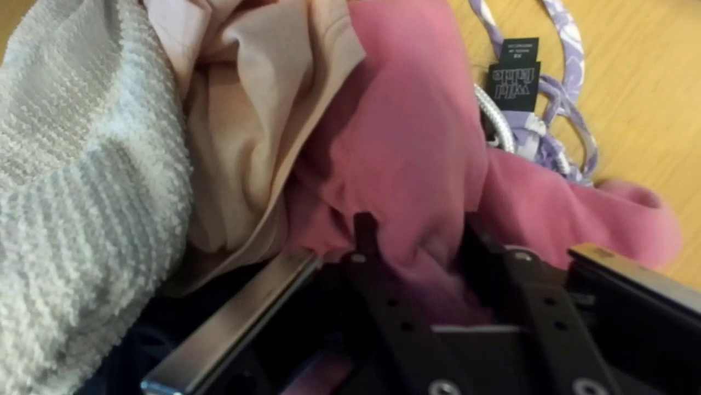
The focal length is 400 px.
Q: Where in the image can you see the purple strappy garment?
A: x=526, y=131
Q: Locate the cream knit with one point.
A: x=93, y=181
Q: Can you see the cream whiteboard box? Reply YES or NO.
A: NO
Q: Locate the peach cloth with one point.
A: x=230, y=137
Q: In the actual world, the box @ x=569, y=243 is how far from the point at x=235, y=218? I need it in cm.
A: No box in this image
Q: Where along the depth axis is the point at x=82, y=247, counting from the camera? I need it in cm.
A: 10.9 centimetres
